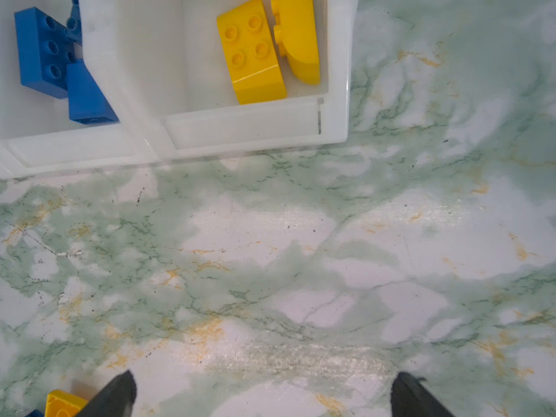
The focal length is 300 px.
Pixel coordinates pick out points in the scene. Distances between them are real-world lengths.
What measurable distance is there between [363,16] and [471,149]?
0.342 feet

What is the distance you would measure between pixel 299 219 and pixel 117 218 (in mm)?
146

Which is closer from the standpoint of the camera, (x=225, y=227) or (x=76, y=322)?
(x=225, y=227)

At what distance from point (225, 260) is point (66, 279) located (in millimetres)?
146

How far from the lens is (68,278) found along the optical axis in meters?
0.242

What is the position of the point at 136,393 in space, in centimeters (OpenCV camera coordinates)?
(-4.9, 6.0, 9.8)

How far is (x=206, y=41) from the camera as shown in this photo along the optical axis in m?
0.217

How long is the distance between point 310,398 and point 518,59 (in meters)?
0.240

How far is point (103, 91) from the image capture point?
15.7 cm

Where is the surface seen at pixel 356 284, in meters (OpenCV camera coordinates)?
(0.053, 0.048, 0.204)

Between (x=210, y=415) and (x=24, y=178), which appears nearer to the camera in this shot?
(x=210, y=415)

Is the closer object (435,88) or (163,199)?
(435,88)

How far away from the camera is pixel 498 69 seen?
0.190 meters

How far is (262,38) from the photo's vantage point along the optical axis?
19.1cm

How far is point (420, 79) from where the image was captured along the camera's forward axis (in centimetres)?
19.7

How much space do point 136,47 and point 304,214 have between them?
0.136 meters

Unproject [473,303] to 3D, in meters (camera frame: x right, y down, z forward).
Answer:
(0.120, 0.056, 0.192)

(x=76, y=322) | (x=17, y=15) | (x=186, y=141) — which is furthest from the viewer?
(x=76, y=322)

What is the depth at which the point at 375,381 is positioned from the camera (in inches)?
7.95

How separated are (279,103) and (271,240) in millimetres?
89

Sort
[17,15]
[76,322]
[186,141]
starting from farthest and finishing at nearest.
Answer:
[76,322]
[17,15]
[186,141]

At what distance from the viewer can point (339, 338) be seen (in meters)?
0.206

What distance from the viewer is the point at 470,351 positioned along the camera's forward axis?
19.3 centimetres
